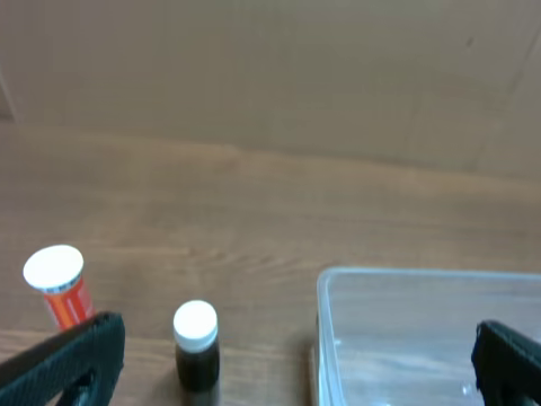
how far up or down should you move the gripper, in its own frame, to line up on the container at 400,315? down: 0.190 meters
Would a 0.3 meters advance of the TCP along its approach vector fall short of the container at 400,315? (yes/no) no
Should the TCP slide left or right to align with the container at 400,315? right
